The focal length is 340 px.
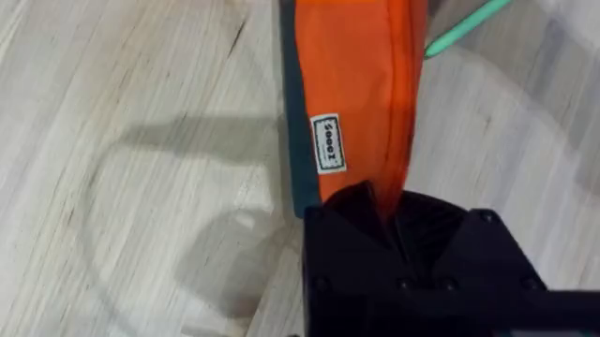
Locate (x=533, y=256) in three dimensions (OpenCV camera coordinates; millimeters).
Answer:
(196, 70, 283)

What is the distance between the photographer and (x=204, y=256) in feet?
0.82

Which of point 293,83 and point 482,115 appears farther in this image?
point 482,115

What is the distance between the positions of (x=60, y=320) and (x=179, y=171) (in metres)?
0.13

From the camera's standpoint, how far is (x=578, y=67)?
0.972ft

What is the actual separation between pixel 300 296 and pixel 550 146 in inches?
9.62

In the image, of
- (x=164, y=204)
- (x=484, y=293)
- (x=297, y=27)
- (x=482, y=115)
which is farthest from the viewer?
(x=482, y=115)

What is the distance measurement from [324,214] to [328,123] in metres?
0.08

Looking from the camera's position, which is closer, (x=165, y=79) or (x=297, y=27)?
(x=297, y=27)

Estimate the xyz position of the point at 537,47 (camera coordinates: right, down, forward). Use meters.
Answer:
(0.205, -0.107, 0.291)

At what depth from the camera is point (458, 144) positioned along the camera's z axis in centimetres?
27.9

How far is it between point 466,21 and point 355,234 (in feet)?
0.78

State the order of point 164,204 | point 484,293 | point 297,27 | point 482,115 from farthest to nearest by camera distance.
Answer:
point 482,115 → point 164,204 → point 297,27 → point 484,293

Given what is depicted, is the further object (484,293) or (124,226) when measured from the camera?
(124,226)

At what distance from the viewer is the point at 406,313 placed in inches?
3.66

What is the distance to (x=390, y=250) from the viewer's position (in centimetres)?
11.9

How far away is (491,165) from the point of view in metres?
0.28

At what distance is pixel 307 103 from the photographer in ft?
0.74

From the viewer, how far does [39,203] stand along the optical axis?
23.6 cm

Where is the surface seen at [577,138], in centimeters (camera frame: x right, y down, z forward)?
(24.0, -2.9, 29.3)

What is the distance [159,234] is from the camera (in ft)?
0.81

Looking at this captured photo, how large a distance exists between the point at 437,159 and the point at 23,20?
322 millimetres

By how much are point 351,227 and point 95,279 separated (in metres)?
0.20
